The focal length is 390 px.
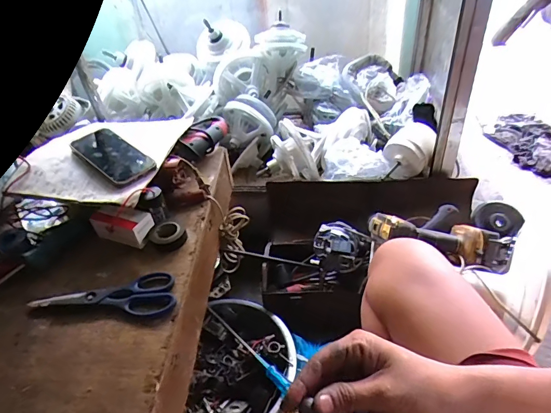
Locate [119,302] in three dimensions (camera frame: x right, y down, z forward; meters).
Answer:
(-0.215, 0.133, 0.538)

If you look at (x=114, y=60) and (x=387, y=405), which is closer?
(x=387, y=405)

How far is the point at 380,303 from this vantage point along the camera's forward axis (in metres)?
0.537

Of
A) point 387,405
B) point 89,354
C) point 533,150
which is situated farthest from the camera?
point 533,150

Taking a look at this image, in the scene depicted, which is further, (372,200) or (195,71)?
(195,71)

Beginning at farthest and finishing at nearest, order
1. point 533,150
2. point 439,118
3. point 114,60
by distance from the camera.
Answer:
point 533,150 → point 114,60 → point 439,118

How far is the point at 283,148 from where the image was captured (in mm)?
884

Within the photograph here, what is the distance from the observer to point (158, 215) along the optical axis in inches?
25.28

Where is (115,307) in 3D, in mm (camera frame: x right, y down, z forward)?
(-218, 138, 532)

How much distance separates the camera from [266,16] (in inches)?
48.30

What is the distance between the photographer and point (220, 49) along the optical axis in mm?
997

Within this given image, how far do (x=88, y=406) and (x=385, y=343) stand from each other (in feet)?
1.127

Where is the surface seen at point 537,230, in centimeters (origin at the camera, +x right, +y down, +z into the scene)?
(69.6, 6.3, 103.9)

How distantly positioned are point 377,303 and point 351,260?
0.705 feet

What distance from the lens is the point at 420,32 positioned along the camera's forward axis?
0.940 metres

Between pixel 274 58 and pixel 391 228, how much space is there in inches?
22.30

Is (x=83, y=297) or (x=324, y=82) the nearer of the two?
(x=83, y=297)

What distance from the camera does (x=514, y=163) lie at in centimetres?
129.5

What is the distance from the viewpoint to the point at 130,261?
0.608 m

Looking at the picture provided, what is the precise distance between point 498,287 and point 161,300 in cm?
85.3

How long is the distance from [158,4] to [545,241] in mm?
1365

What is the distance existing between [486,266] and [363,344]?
0.517 metres

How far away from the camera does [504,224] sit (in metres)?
0.870
